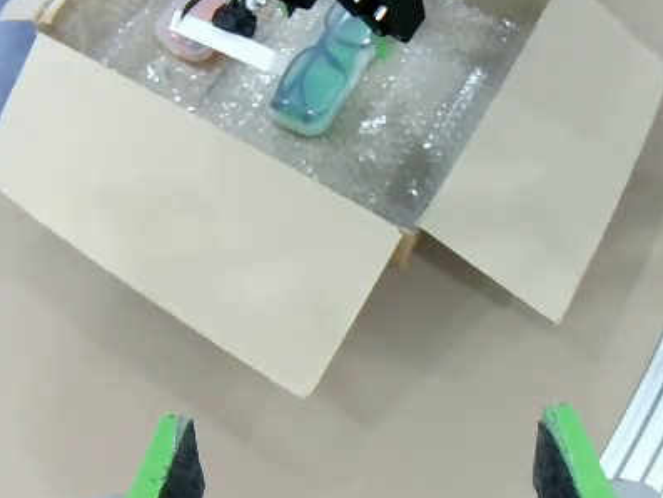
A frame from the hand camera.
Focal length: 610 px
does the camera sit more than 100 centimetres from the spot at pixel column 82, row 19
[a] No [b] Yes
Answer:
[a] No
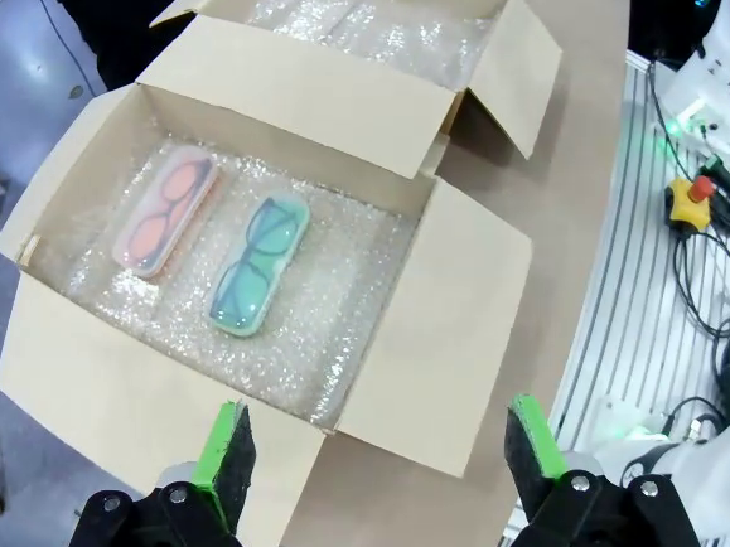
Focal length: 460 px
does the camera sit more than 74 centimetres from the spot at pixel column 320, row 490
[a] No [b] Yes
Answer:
[a] No
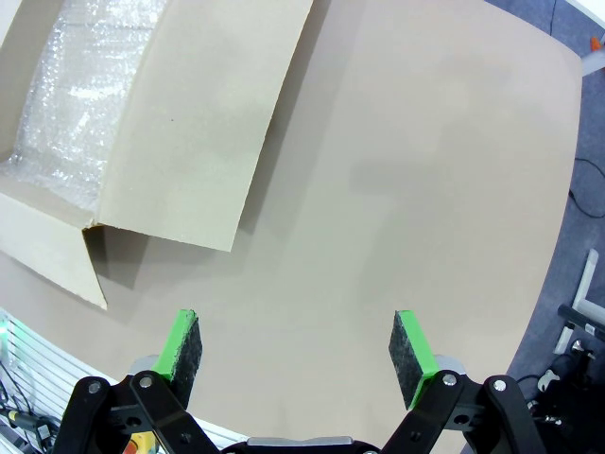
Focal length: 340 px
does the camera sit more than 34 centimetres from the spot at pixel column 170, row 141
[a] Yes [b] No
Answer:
[b] No
